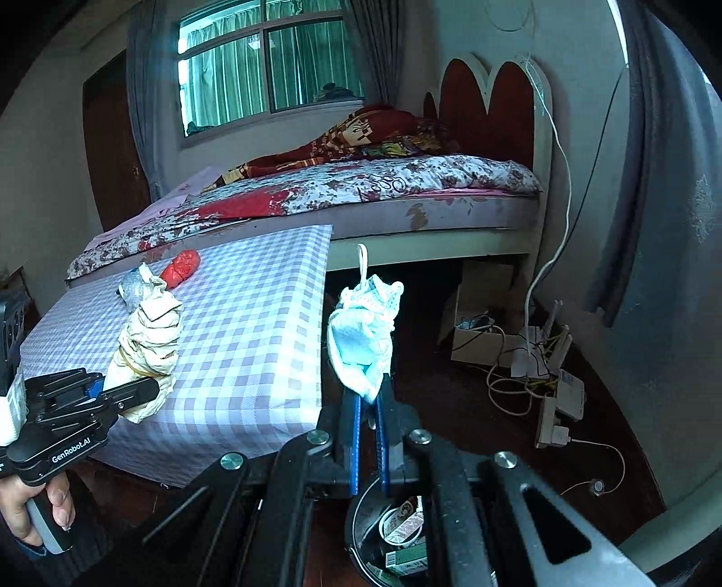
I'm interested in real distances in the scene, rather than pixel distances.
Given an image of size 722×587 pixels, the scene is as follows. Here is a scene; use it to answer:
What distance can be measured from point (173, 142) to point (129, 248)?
67.25 inches

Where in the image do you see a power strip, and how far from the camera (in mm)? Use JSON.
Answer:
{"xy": [560, 402], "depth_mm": 578}

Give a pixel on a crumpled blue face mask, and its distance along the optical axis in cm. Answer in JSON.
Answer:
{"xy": [363, 337], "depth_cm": 10.7}

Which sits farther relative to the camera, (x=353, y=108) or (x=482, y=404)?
(x=353, y=108)

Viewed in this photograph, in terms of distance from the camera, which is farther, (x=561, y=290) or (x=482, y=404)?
(x=561, y=290)

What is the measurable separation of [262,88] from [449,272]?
2005mm

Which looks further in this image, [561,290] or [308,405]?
[561,290]

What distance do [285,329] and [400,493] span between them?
278 millimetres

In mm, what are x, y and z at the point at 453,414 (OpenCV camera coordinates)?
(236, 269, 671)

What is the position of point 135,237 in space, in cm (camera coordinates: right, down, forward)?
(-77.3, -25.3, 68.4)

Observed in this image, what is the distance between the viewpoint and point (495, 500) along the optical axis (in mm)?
53

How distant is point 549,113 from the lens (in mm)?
540

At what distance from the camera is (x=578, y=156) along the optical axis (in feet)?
1.719

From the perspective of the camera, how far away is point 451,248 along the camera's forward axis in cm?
80.4

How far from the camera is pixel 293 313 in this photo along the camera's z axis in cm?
35.1

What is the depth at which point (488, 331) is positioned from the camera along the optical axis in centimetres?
75.4

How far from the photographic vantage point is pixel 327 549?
1.373 ft

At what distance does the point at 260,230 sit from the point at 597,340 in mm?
1013

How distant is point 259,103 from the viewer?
1.611m
